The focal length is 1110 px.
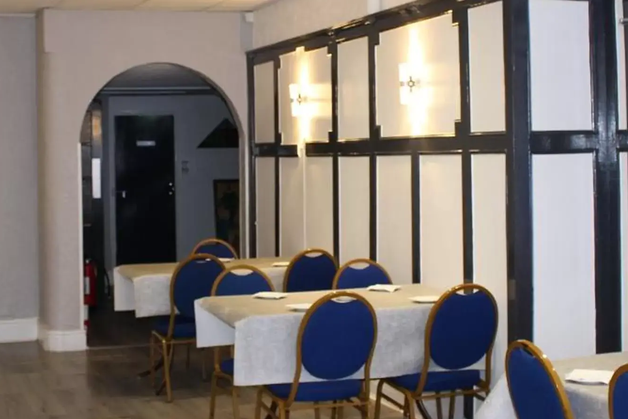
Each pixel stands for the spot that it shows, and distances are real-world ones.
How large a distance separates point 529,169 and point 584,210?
16.2 inches

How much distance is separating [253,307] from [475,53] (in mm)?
1880

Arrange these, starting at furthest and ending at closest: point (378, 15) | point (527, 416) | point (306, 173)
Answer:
point (306, 173) → point (378, 15) → point (527, 416)

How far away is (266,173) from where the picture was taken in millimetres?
9754

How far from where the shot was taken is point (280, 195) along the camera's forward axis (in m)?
9.43

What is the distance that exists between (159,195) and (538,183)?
8.38 meters

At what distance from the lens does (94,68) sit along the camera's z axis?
9.67m

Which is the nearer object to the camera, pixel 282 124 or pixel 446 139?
pixel 446 139

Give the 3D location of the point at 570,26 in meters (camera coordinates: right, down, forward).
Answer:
(1.38, -0.99, 5.99)

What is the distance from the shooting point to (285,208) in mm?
9320

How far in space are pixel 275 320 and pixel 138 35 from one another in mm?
4721

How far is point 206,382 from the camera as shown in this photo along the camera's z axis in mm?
8314

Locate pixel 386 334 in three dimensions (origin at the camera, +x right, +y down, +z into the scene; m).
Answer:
(0.38, 0.66, 5.93)

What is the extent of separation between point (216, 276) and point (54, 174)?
2.50m

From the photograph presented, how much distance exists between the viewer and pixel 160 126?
13.7 metres

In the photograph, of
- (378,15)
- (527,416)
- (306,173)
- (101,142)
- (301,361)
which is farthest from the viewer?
(101,142)

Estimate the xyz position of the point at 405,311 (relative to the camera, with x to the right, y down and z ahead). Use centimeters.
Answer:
(49, 54, 599)

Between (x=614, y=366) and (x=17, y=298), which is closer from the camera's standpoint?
(x=614, y=366)

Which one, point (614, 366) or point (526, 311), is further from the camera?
point (526, 311)

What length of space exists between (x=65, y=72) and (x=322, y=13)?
2556mm

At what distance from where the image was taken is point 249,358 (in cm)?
574

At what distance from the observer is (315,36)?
851 cm

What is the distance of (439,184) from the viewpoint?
22.2ft
